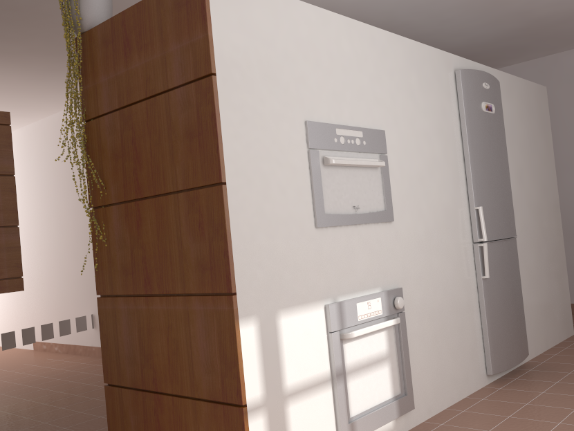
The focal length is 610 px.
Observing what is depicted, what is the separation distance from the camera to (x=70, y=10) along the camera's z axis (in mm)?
2749

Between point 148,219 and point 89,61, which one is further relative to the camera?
point 89,61

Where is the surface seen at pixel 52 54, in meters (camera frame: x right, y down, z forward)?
(-1.74, -1.19, 4.50)

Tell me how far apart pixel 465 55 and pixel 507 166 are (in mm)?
1956

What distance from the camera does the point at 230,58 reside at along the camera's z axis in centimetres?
230

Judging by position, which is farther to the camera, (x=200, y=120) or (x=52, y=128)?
(x=52, y=128)

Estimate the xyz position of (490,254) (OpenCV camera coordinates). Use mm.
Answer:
(1236, 235, 3754)

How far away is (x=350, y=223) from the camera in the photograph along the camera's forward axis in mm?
2758

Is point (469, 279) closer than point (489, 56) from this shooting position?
Yes

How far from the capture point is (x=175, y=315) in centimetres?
241

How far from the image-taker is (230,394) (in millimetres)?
2218

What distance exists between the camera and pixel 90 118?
2.77m

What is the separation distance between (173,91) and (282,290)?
2.89 feet

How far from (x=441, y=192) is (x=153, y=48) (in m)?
1.82

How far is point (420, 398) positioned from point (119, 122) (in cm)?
196

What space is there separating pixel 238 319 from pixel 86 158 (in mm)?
1130

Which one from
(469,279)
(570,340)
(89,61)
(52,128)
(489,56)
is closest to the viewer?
(89,61)

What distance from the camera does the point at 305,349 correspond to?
246 centimetres

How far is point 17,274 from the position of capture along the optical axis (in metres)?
4.01

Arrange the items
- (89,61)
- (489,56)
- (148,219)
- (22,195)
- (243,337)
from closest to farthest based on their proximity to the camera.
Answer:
(243,337) → (148,219) → (89,61) → (489,56) → (22,195)

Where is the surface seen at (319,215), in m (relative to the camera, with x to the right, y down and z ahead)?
(0.14, 0.00, 2.60)

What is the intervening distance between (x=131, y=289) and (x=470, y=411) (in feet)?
6.06

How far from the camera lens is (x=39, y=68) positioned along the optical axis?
4.81 m
